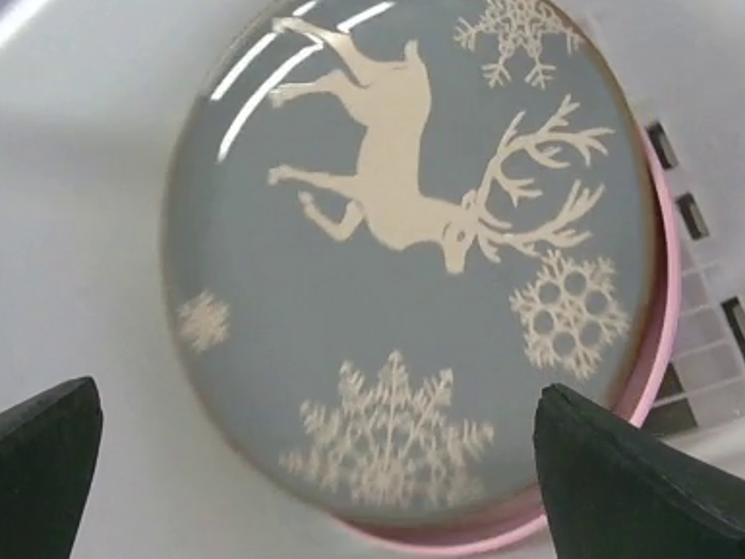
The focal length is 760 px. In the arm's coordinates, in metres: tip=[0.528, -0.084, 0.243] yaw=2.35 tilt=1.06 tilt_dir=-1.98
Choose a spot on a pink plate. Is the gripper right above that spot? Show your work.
Pink plate: pixel (649, 370)
Going straight down, the gripper lands at: (539, 384)
Error right in the image ≈ 0.035 m
Error up in the image ≈ 0.005 m
Image right, in the arm's axes = (cos(yaw), sin(yaw)) = (cos(2.35), sin(2.35)) = (-0.703, 0.711)
Image up, in the arm's axes = (-sin(yaw), cos(yaw)) = (-0.711, -0.703)
Move = error right · image right + error up · image up = 0.035 · (-0.703, 0.711) + 0.005 · (-0.711, -0.703) = (-0.028, 0.021) m
Goal = tip + move = (0.528, -0.084) + (-0.028, 0.021) = (0.500, -0.063) m
Length of the move = √((-0.028)² + 0.021²) = 0.035 m
Lined up (within 0.02 m)? 0.035 ≥ 0.02, so no
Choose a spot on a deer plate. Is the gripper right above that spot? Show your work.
Deer plate: pixel (413, 236)
Going straight down, the gripper lands at: (539, 384)
Error right in the image ≈ -0.045 m
Error up in the image ≈ 0.054 m
Image right, in the arm's axes = (cos(yaw), sin(yaw)) = (cos(2.35), sin(2.35)) = (-0.703, 0.711)
Image up, in the arm's axes = (-sin(yaw), cos(yaw)) = (-0.711, -0.703)
Move = error right · image right + error up · image up = -0.045 · (-0.703, 0.711) + 0.054 · (-0.711, -0.703) = (-0.007, -0.070) m
Goal = tip + move = (0.528, -0.084) + (-0.007, -0.070) = (0.521, -0.154) m
Length of the move = √((-0.007)² + (-0.070)²) = 0.070 m
Lined up (within 0.02 m)? 0.070 ≥ 0.02, so no
